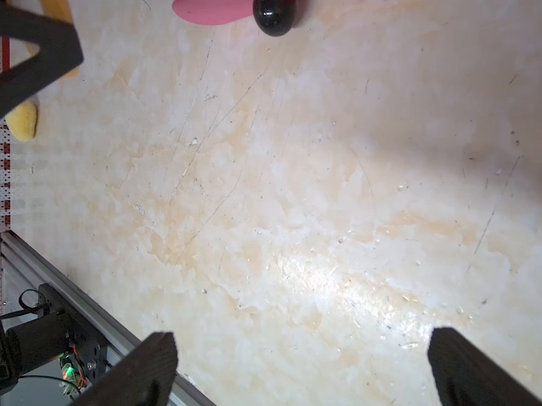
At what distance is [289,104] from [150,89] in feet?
0.607

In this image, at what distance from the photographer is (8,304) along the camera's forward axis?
62.6 centimetres

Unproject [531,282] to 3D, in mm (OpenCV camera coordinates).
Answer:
(146, 42, 142)

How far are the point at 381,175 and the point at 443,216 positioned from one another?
4.5 cm

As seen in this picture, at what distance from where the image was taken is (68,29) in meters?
0.135

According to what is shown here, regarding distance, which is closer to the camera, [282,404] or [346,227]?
[346,227]

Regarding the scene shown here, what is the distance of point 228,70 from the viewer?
25.5 cm

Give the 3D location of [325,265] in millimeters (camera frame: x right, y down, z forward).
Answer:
(44, 45, 214)

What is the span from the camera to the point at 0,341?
403 millimetres

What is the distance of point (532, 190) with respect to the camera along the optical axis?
0.139 metres

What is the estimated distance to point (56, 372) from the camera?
1.634 feet

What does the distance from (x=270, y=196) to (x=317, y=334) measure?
112mm

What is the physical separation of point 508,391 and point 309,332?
0.570 feet

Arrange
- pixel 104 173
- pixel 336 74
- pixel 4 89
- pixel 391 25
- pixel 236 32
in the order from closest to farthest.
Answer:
pixel 4 89 < pixel 391 25 < pixel 336 74 < pixel 236 32 < pixel 104 173

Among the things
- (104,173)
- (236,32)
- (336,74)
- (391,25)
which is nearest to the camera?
(391,25)

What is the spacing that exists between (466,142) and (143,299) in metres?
0.368

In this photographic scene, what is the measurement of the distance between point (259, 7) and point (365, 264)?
18.3cm

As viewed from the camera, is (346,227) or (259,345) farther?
(259,345)

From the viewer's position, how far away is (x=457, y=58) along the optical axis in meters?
0.154

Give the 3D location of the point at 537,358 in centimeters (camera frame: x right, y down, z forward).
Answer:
(15.0, 8.2, 14.3)

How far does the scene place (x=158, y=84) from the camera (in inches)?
12.38

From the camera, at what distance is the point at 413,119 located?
0.170 m

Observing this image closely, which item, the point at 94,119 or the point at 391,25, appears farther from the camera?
the point at 94,119
